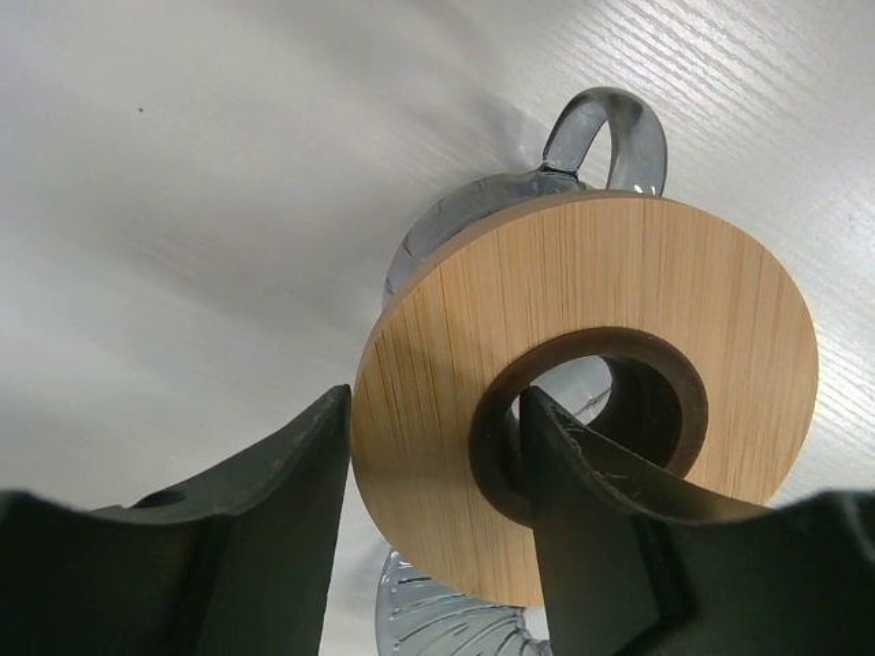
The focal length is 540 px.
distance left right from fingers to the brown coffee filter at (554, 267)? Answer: 0.026 m to the right or so.
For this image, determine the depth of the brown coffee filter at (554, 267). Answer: Maybe 0.116 m.
